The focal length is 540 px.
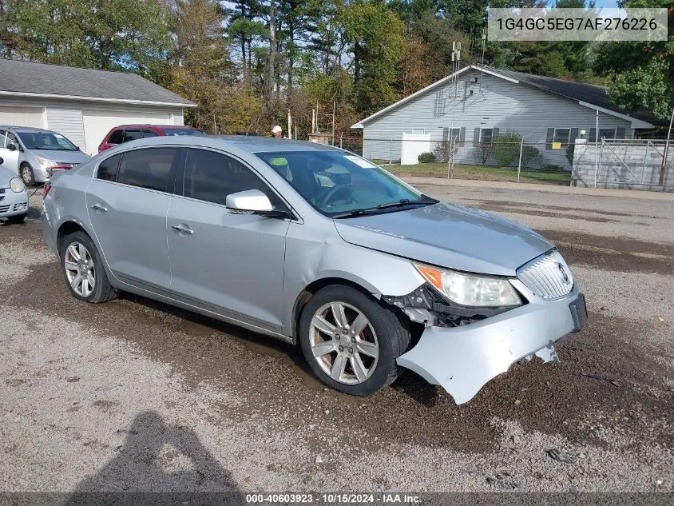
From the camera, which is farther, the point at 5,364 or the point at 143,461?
the point at 5,364

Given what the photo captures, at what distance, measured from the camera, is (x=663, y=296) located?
5978mm

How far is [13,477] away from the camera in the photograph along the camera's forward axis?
2.83 metres

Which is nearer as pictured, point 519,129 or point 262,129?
point 519,129

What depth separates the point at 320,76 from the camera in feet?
159

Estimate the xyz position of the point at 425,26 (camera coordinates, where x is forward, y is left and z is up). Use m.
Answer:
(52.93, -8.61, 22.05)

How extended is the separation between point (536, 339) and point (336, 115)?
45.2 m

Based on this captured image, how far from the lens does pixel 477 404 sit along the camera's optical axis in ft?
11.7

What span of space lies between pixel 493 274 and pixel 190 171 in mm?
2600

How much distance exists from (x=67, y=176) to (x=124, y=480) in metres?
3.77

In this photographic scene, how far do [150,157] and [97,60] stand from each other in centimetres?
3609

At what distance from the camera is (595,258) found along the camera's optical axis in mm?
7821

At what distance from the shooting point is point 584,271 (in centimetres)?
703

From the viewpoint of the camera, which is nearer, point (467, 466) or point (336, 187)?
point (467, 466)

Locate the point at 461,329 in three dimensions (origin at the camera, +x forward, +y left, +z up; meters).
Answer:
(3.12, -0.72, -0.44)

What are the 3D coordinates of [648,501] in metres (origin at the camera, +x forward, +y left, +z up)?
(2.66, -1.53, -1.22)

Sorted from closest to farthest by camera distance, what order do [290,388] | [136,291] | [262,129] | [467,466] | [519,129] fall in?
[467,466], [290,388], [136,291], [519,129], [262,129]

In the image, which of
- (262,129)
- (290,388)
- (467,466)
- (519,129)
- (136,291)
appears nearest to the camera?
(467,466)

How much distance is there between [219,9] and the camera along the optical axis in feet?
147

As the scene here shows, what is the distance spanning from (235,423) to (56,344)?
2085mm

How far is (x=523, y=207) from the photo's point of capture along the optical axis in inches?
543

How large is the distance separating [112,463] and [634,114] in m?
31.0

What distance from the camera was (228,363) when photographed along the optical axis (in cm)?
418
